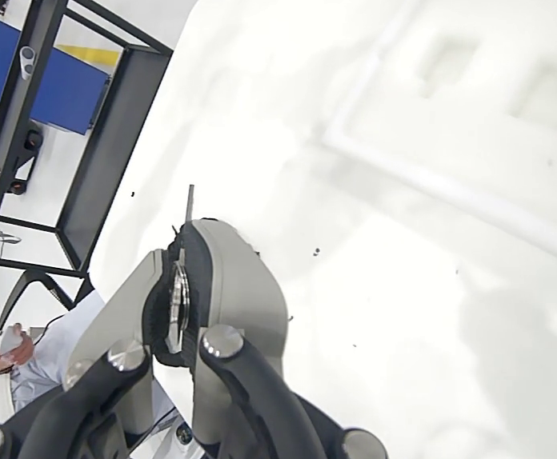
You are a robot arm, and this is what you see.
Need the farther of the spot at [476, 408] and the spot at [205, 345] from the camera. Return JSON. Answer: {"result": "spot at [476, 408]"}
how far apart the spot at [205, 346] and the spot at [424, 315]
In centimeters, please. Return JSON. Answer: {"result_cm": 32.0}
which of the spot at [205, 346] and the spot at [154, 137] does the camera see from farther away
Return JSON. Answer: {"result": "spot at [154, 137]"}
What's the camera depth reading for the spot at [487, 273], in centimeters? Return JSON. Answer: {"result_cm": 34.6}
